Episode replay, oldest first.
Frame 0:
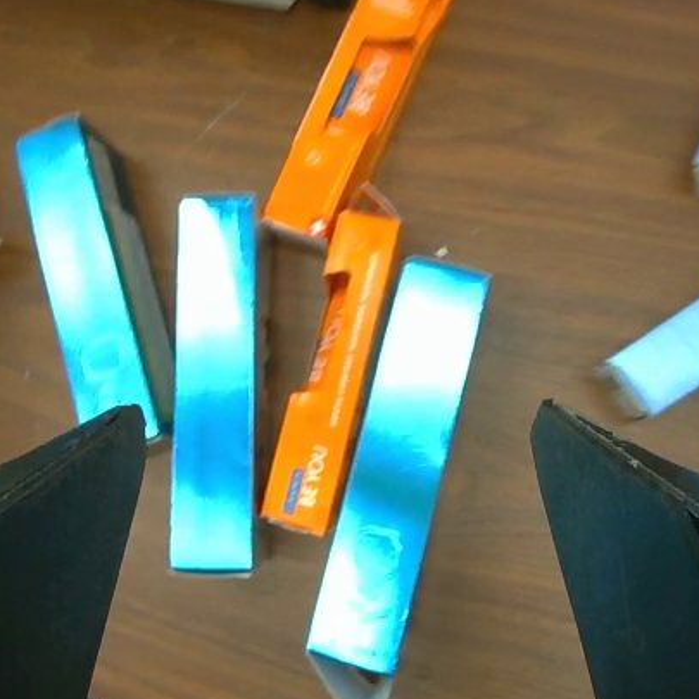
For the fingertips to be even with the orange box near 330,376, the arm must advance 11.6 centimetres.
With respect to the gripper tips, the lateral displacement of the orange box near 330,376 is 0.5 centimetres to the left.
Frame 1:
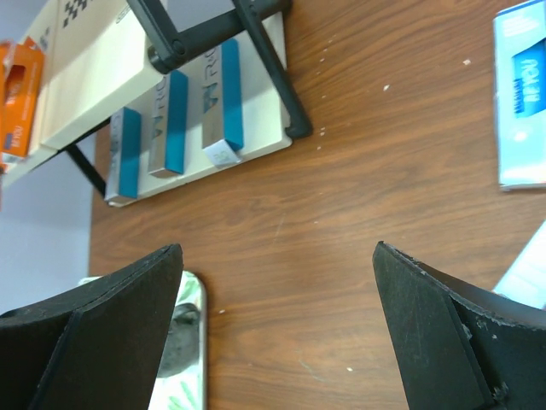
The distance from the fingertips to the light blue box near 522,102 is 27.0 centimetres.
